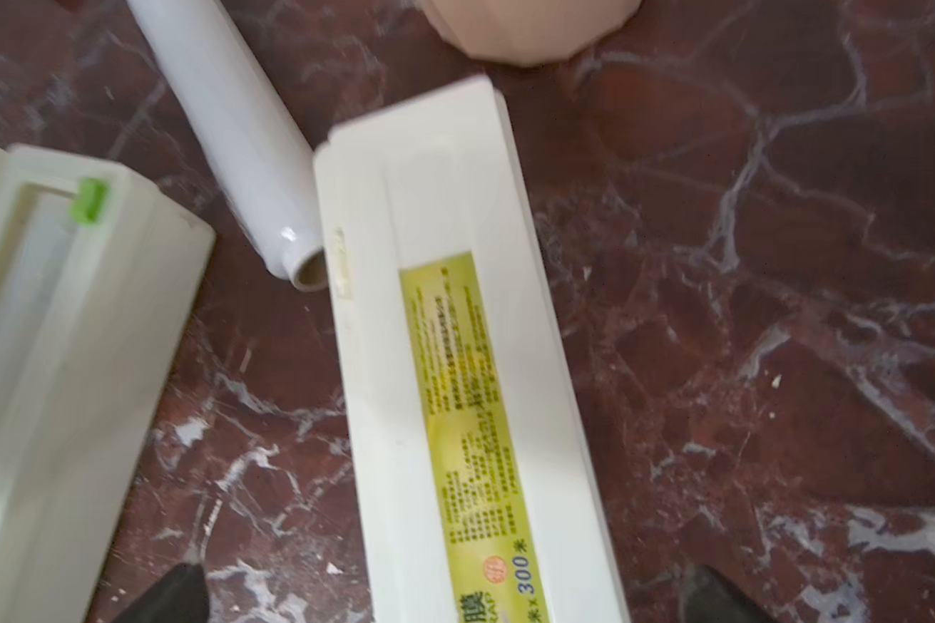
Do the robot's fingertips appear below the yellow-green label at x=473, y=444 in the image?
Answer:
Yes.
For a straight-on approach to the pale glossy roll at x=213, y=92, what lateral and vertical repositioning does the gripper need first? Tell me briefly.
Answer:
You'd go 13.9 cm to the left and 6.9 cm up.
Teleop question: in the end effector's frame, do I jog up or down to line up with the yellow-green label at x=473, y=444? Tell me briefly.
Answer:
Move the gripper down.
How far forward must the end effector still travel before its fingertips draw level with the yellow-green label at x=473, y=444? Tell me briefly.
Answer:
I'd say 7.2 cm.
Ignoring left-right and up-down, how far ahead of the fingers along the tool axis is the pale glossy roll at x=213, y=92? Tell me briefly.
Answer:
Roughly 25.3 cm ahead of the tips.
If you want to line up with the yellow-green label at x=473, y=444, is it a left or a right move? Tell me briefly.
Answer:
The yellow-green label at x=473, y=444? right.
